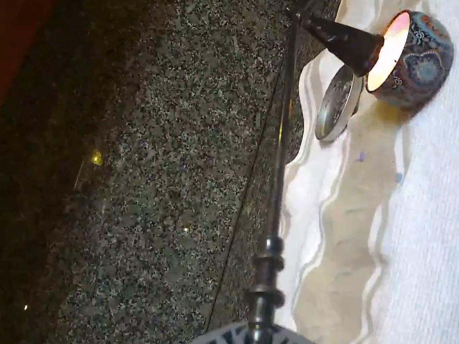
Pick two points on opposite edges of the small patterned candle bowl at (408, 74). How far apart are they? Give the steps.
Actual span ≈ 5.8 cm
Edges: (395, 106), (430, 16)
Span in pixels = √((430 - 395)² + (106 - 16)²) = 97 px
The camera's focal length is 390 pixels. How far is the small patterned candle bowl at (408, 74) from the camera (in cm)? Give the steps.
Distance from the camera = focal length · actual span / span in pixels = 390 · 5.8 / 97 = 23.3 cm
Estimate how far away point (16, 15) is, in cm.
55.8
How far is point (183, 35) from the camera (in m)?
0.74
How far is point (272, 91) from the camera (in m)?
0.78
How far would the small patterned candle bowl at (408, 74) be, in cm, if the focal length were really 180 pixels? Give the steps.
Distance from the camera = focal length · actual span / span in pixels = 180 · 5.8 / 97 = 10.8 cm
